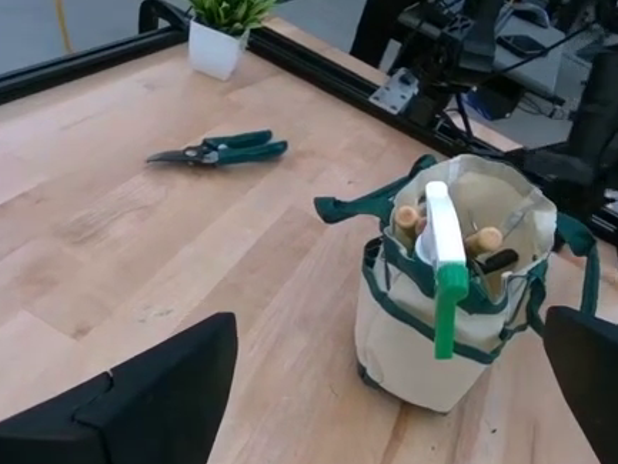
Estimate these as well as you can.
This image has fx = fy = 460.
Input: Turn this photo upside down. Is the wooden handle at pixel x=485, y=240 then to the right or left of the gripper?
Output: left
Input: Does the wooden handle appear somewhere other than left of the photo's centre?
Output: yes
